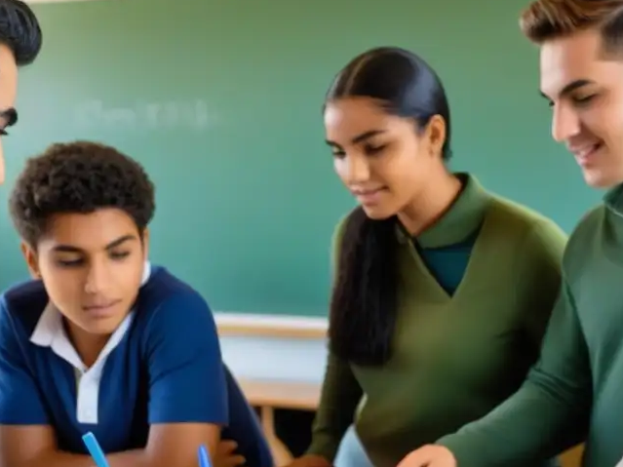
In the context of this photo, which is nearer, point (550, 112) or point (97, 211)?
point (97, 211)

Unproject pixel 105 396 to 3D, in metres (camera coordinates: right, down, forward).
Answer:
(-0.32, 0.26, 1.80)

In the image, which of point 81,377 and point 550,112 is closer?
point 81,377

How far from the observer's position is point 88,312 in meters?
1.79

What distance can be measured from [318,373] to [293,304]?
0.23 metres

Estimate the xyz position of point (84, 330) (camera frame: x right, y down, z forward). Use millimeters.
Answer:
(-366, 157, 1844)

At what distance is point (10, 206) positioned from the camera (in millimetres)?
1905

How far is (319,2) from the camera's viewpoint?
3.43 meters

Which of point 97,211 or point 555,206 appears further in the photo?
point 555,206

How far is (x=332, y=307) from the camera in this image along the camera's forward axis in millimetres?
1968

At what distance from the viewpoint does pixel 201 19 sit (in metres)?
3.62

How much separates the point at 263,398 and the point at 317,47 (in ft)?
3.48

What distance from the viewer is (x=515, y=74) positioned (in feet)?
10.4

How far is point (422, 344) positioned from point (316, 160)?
163 cm

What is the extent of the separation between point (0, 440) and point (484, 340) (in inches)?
31.3

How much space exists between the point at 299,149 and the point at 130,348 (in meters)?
1.74

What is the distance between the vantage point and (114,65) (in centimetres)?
380

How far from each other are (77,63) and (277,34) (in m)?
0.76

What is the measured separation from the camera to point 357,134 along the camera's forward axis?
1913mm

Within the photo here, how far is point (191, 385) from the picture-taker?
176cm

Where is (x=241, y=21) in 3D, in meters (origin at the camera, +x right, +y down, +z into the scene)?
(-0.22, -0.65, 3.56)
